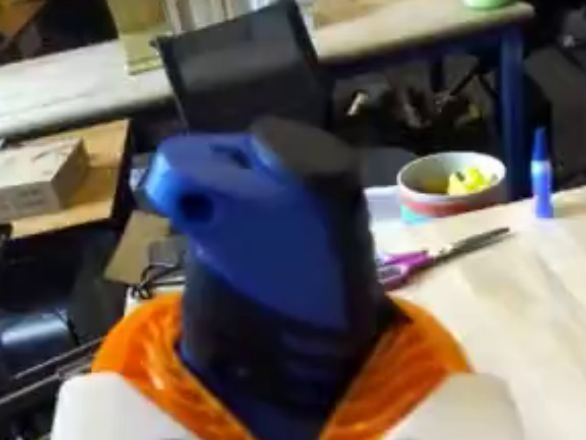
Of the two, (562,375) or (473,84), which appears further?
(473,84)

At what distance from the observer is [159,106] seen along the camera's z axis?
81.94 inches

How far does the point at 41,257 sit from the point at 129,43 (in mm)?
1221

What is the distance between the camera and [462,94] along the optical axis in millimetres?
3042

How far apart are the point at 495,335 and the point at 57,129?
5.358 ft

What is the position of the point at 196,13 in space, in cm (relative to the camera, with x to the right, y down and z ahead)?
(-29.9, -63.7, 232.1)

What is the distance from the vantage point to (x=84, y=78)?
2.367 metres

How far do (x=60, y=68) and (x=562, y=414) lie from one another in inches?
89.06

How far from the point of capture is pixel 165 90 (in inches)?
83.45

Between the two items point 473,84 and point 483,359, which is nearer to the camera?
point 483,359

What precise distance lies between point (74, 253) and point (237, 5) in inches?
46.81

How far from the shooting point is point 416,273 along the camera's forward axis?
0.858 metres

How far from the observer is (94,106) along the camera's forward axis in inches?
81.75

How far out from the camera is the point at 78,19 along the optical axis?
152.92 inches

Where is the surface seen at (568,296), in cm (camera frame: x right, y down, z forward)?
(28.5, 8.0, 77.6)

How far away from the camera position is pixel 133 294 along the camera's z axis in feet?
3.250

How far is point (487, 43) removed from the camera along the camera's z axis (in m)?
2.146

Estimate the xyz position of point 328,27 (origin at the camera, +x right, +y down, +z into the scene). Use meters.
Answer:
(0.107, -0.582, 2.285)

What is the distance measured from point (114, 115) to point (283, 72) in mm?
492

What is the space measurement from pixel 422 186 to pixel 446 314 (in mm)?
349
